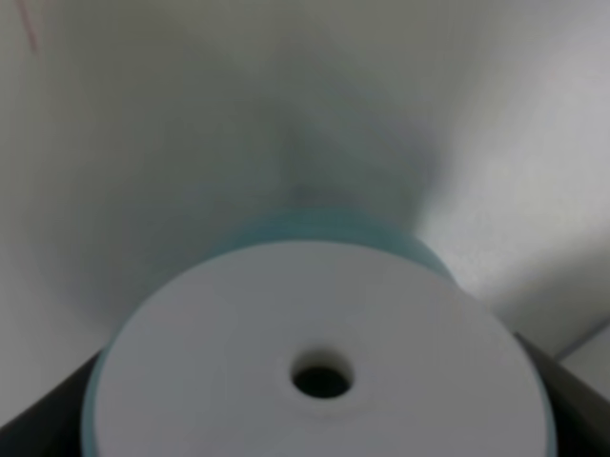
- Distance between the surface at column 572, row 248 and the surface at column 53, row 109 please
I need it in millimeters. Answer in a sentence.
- It comes to 140 millimetres.
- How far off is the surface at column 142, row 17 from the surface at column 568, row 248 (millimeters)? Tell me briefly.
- Around 123 millimetres.
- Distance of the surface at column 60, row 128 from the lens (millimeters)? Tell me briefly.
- 149 millimetres from the camera.
